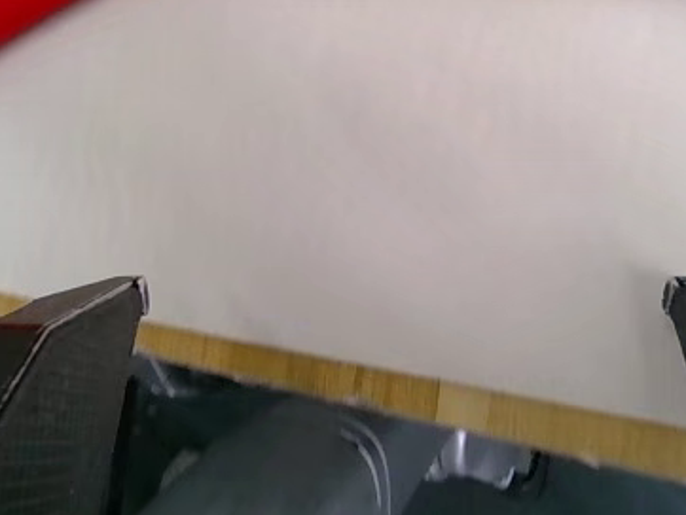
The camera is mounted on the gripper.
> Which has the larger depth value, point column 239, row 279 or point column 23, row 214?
point column 23, row 214
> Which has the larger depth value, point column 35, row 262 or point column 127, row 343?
point column 35, row 262
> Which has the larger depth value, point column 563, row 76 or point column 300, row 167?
point column 300, row 167
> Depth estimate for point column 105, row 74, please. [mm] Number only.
158
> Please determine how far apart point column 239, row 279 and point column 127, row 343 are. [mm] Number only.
47
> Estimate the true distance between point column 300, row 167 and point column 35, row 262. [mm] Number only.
78
